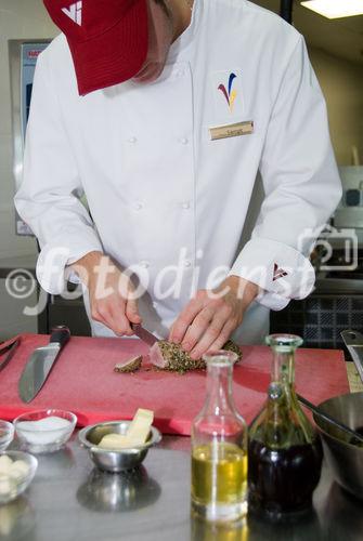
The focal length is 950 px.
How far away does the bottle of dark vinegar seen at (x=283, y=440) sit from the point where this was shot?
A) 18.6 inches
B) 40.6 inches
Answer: B)
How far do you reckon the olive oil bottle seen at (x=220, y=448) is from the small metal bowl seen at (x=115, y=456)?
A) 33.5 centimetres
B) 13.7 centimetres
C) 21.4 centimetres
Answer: B)
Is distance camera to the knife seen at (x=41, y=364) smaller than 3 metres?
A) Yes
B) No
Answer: A)
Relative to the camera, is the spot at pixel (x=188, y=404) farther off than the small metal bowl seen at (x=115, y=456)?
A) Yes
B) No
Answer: A)
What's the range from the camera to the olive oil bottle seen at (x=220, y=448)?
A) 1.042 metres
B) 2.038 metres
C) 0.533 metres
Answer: A)
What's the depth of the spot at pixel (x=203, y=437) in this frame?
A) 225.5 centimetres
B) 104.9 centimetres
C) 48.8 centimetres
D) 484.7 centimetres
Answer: B)
